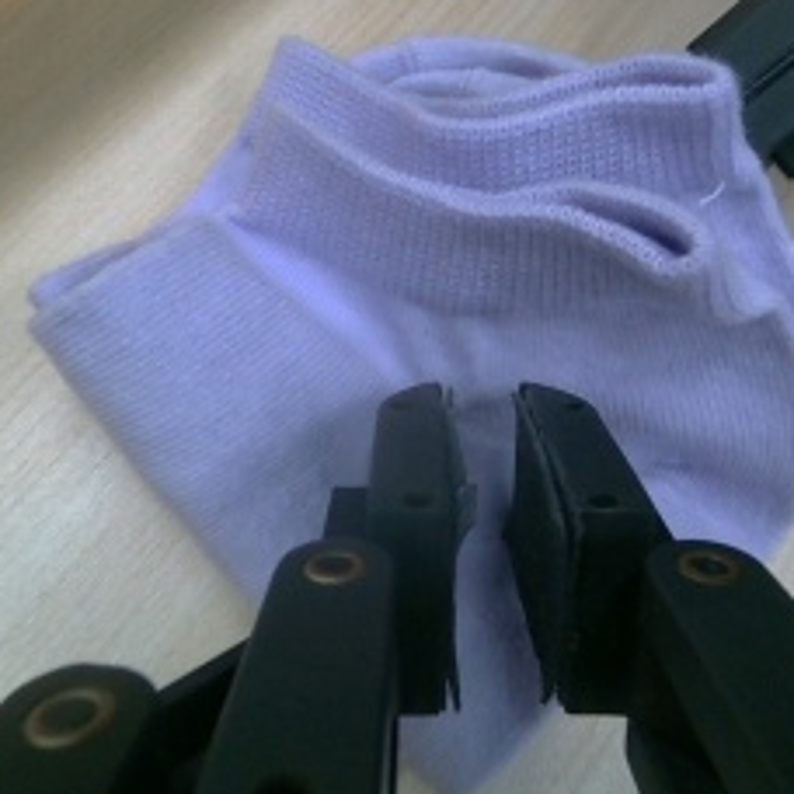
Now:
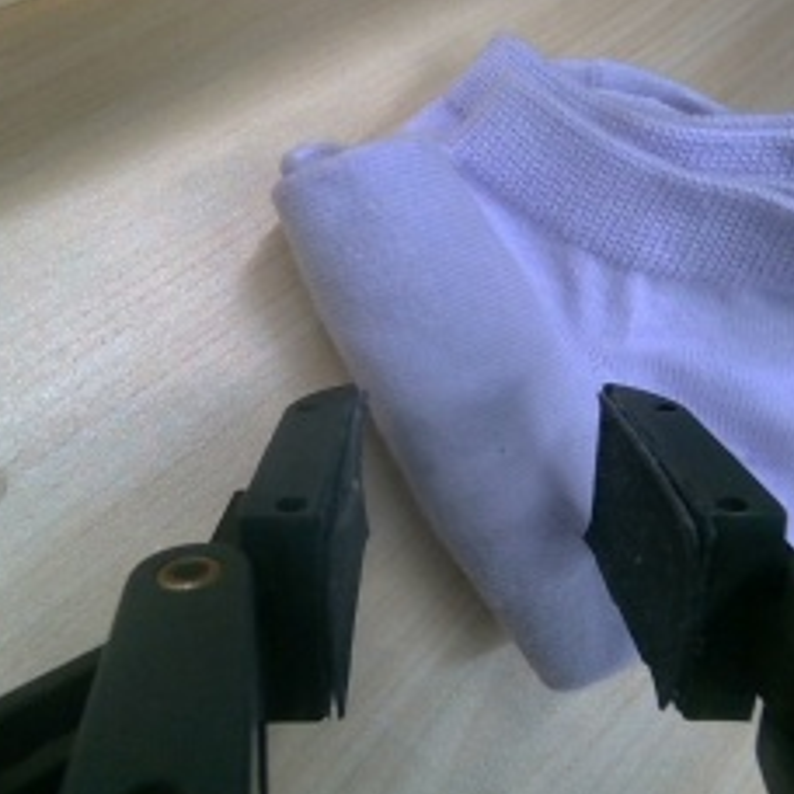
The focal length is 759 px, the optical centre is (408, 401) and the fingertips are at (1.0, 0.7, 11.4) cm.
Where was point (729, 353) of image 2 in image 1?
[613, 373]
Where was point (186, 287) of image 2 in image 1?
out of view
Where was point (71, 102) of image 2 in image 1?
out of view
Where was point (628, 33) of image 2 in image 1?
out of view
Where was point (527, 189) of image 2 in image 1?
[328, 241]
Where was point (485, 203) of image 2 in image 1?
[290, 266]
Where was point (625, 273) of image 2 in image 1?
[453, 319]
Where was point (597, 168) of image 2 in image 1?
[384, 212]
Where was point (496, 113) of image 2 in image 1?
[271, 158]
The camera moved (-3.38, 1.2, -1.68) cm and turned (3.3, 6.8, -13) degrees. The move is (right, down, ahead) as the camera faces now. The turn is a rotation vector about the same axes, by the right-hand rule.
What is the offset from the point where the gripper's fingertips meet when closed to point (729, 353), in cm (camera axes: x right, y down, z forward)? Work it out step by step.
Match in image 1: (613, 373)
Lens distortion: small
Corrected for the turn = (613, 373) rotated by (-3.3, -6.8, 13) degrees = (516, 452)
Shift in x = 516 − 729 = -213 px
Pixels from centre = 516 − 408 = 108 px
Depth = (focal length × move right − pixels from centre × move ahead) ÷ shift = (759 × (-3.38) − 108 × (-1.68)) ÷ (-213) = (-2565.42 − (-181.44)) ÷ (-213) = -2383.98 ÷ (-213) = 11.2 cm
Right of the camera = (x − centre x) × depth ÷ focal length = (729 − 408) × 11.2 ÷ 759 = 4.7 cm
Down from the camera = (y − centre y) × depth ÷ focal length = (353 − 401) × 11.2 ÷ 759 = -0.7 cm
Offset = (right, down, depth) − fingertips = (4.7, -0.7, 11.2) − (1.0, 0.7, 11.4) = (3.7, -1.4, -0.2) cm
Would the fingertips close on that exact spot? maybe
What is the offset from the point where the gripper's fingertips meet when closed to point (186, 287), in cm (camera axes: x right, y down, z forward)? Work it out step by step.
Match in image 1: out of view, so can't triangulate
Depth by eye ≈ 12.0 cm
Right of the camera = (x − centre x) × depth ÷ focal length = (186 − 408) × 12.0 ÷ 759 = -3.5 cm
Down from the camera = (y − centre y) × depth ÷ focal length = (287 − 401) × 12.0 ÷ 759 = -1.8 cm
Offset = (right, down, depth) − fingertips = (-3.5, -1.8, 12.0) − (1.0, 0.7, 11.4) = (-4.5, -2.5, 0.6) cm
Would the fingertips close on that exact spot? no
